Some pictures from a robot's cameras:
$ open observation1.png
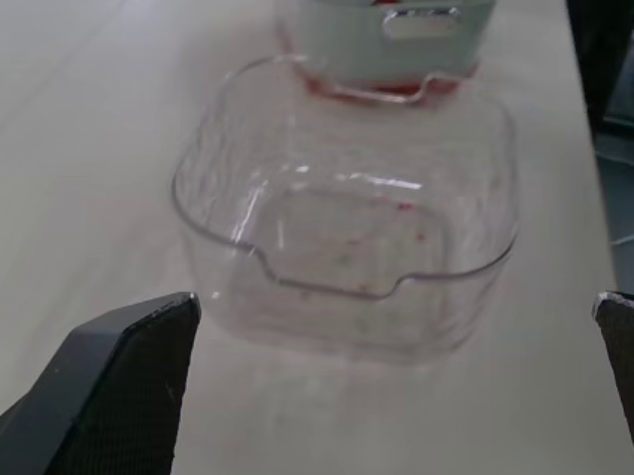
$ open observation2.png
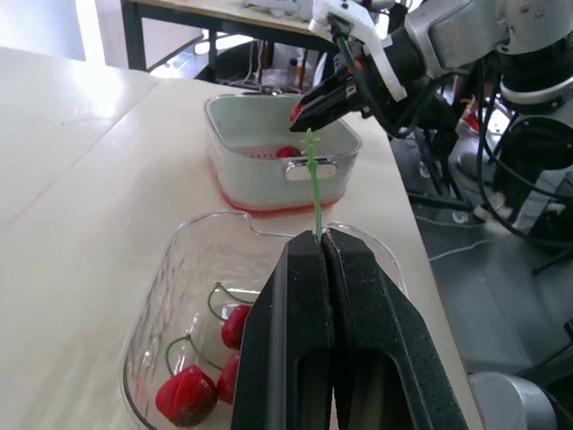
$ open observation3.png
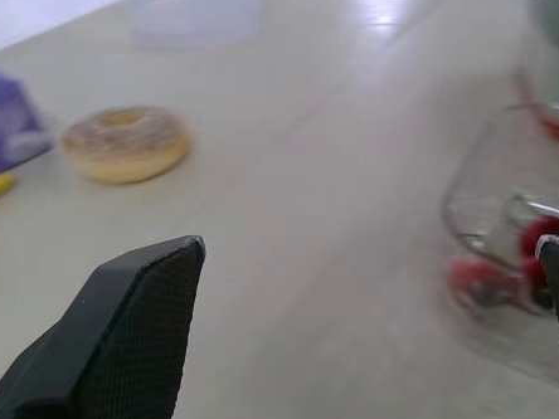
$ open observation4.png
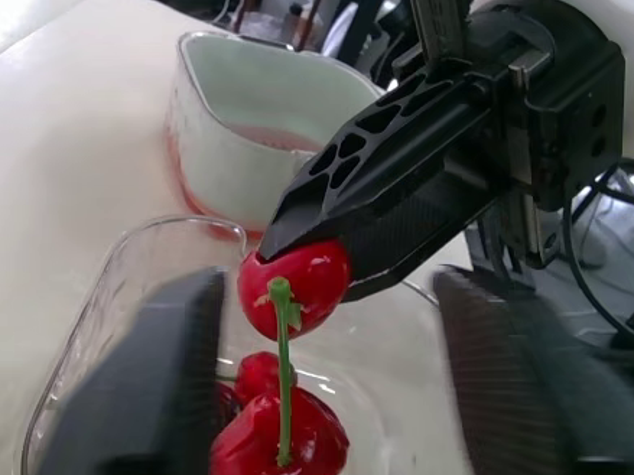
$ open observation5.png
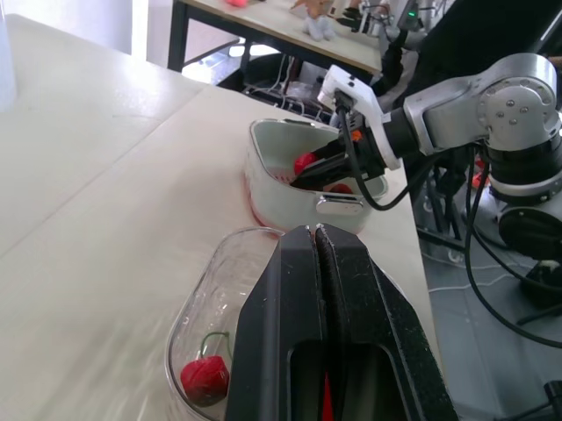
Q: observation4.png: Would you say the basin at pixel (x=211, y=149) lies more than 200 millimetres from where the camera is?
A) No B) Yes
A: B
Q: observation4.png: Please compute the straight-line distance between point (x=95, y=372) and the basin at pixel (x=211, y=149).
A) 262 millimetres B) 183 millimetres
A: A
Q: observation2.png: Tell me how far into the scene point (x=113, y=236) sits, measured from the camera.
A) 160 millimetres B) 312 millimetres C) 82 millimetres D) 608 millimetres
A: B
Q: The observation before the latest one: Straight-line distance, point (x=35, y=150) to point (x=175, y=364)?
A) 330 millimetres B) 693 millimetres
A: A
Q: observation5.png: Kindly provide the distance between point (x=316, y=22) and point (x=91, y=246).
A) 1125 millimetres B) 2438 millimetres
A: A
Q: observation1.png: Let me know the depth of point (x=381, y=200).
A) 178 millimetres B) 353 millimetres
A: B
